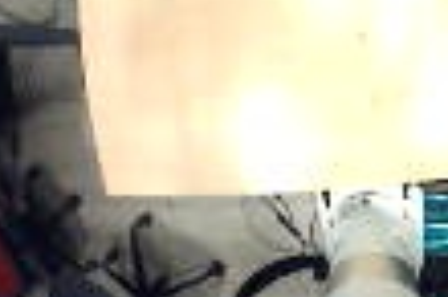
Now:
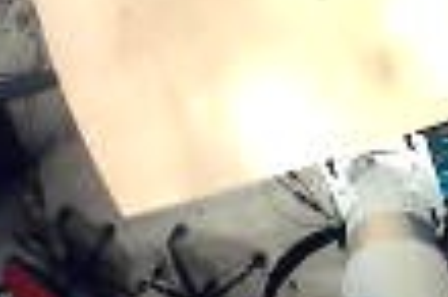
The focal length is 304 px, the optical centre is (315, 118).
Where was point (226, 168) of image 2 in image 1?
[224, 174]
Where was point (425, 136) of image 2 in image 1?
[422, 188]
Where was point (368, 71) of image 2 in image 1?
[385, 116]
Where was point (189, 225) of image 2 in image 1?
[156, 217]
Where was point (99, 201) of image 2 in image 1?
[81, 170]
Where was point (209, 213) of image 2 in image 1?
[179, 210]
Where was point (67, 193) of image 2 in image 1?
[43, 152]
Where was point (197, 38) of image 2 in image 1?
[231, 43]
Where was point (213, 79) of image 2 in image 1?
[237, 85]
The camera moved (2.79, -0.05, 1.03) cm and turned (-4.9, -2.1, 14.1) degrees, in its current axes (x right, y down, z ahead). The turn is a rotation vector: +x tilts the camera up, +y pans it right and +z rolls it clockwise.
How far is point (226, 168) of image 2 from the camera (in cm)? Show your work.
In image 1: (224, 174)
Lens distortion: small
Corrected for the turn = (224, 174) rotated by (4.9, 2.1, -14.1) degrees = (250, 166)
Parallax in x = 250 - 226 = 24 px
Pixels from centre = 250 - 315 = -65 px
Depth = (focal length · move right - pixels from centre · move ahead) / parallax = (304 · 2.79 - (-65) · 1.03) / 24 = (848.16 - (-66.95)) / 24 = 915.11 / 24 = 38.1 cm
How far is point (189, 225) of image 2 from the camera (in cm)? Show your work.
In image 1: (156, 217)
Lens distortion: too large to triangulate
Depth by eye ≈ 132.1 cm
